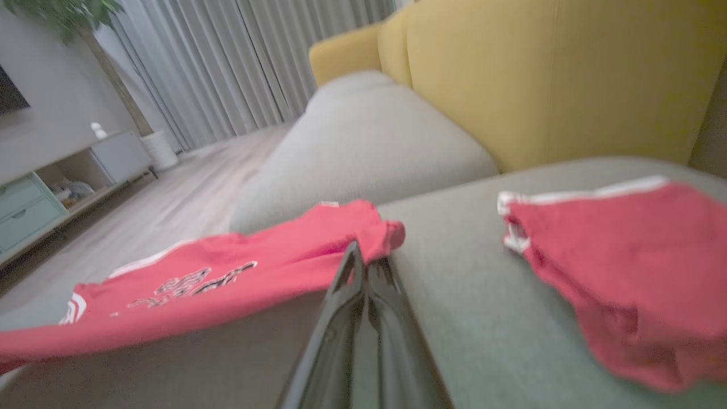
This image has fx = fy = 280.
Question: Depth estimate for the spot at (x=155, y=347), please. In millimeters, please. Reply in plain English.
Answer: The spot at (x=155, y=347) has a depth from the camera of 227 millimeters.

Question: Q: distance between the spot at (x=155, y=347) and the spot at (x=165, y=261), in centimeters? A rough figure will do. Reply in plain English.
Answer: The 3D distance between the spot at (x=155, y=347) and the spot at (x=165, y=261) comes to 17 centimeters.

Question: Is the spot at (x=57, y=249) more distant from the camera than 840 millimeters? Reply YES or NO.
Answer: YES

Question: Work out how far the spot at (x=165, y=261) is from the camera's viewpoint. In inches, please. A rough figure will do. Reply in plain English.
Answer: The spot at (x=165, y=261) sits 14 inches from the camera.

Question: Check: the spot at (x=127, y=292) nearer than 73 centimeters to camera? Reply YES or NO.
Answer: YES

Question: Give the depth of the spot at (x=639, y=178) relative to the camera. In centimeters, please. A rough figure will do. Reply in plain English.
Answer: The spot at (x=639, y=178) appears at a camera distance of 30 centimeters.

